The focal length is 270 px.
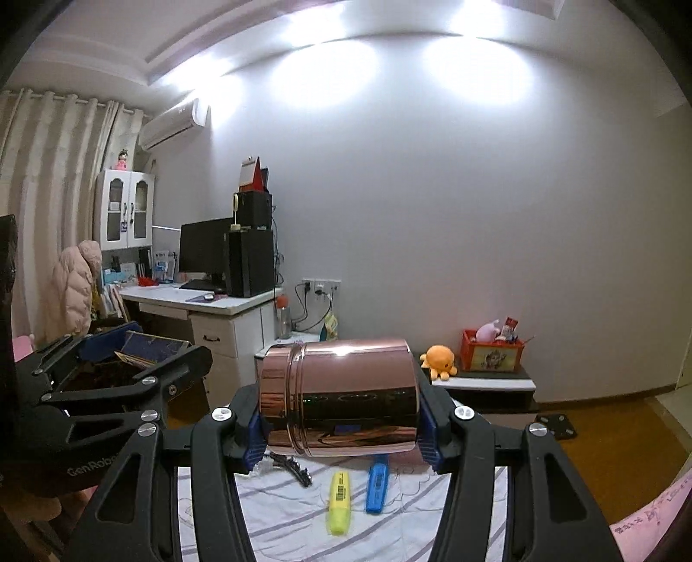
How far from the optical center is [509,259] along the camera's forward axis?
1275 mm

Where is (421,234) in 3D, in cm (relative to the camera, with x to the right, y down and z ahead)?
(44.2, -34.3, 139.4)

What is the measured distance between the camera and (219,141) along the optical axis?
1638mm

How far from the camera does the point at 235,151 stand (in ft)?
5.298

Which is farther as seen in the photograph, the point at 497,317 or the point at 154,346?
the point at 497,317

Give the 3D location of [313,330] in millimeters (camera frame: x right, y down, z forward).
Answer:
(-173, 210, 1658)

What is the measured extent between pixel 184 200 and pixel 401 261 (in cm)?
177.9

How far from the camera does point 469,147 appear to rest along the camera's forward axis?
121.5 cm

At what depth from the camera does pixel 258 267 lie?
57.24 inches

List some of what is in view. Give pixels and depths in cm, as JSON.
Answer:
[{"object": "shiny rose-gold metal canister", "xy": [341, 397], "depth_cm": 8.6}]

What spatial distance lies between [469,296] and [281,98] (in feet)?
5.863

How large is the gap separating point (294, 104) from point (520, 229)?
1.619m

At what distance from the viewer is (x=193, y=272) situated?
1852 millimetres

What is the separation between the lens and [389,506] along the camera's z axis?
0.260 meters

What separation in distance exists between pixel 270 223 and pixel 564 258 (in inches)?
70.78

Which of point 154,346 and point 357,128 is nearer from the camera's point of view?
point 154,346

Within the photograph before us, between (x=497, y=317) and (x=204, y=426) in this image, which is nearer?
(x=204, y=426)

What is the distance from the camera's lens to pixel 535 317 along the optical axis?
1.279 m
